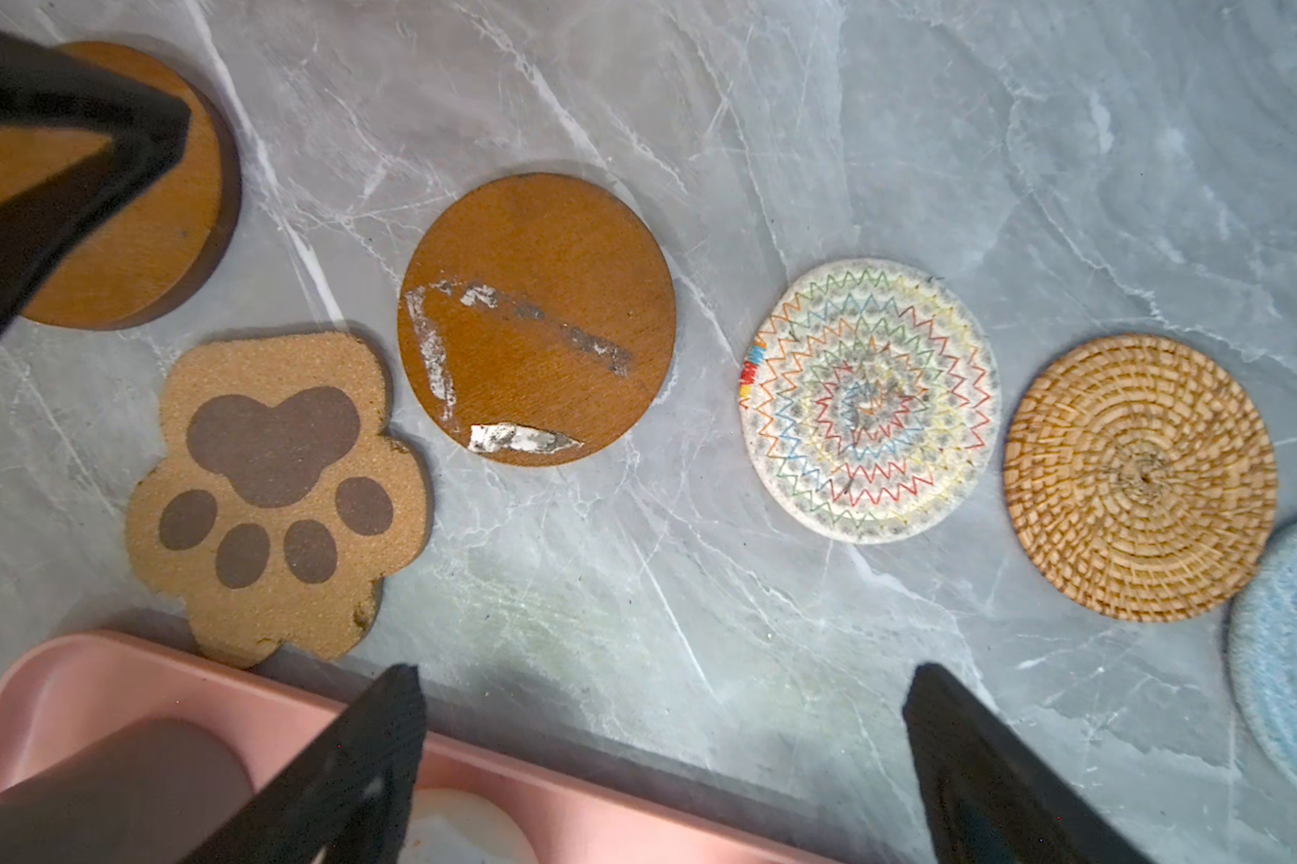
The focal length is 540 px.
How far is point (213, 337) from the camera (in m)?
0.225
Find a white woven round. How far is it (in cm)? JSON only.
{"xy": [868, 400], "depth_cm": 21.7}
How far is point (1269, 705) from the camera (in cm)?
21.0
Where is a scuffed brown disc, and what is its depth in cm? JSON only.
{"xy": [537, 315], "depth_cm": 21.4}
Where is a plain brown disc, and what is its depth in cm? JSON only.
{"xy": [128, 249], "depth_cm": 21.5}
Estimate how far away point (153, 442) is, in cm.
22.3
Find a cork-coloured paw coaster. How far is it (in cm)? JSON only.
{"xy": [277, 491], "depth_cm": 21.6}
